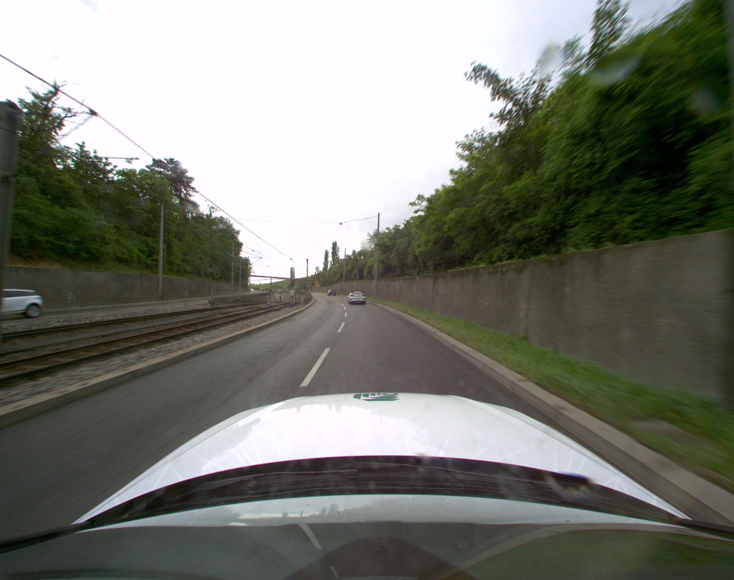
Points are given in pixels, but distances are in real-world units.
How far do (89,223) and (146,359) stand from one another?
1155 inches

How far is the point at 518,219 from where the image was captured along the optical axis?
9.57 m

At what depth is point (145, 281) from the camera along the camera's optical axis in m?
30.2

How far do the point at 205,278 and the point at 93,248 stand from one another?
2579cm

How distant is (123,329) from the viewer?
10877mm

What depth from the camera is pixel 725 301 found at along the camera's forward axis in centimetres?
291

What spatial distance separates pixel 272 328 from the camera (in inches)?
458

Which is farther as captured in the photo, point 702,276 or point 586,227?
point 586,227

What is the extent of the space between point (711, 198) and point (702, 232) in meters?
3.47

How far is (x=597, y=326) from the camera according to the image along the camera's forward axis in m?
4.43

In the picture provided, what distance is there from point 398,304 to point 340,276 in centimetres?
5823

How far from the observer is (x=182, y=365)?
19.7 feet

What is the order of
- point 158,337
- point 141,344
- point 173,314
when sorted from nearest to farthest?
point 141,344
point 158,337
point 173,314

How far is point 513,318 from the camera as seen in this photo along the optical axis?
6.98 m

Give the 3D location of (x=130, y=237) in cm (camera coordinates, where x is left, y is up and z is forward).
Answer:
(3009, 623, 3416)

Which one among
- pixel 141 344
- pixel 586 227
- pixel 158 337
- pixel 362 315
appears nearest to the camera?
pixel 586 227

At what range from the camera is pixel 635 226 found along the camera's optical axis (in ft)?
19.3

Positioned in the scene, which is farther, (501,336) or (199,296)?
(199,296)

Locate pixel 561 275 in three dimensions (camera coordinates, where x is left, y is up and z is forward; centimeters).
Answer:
(-371, 25, 537)

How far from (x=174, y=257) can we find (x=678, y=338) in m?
49.1

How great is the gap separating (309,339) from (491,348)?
5331 millimetres

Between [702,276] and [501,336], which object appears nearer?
[702,276]

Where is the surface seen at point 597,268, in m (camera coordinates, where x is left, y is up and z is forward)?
(-3.71, 0.32, 4.53)
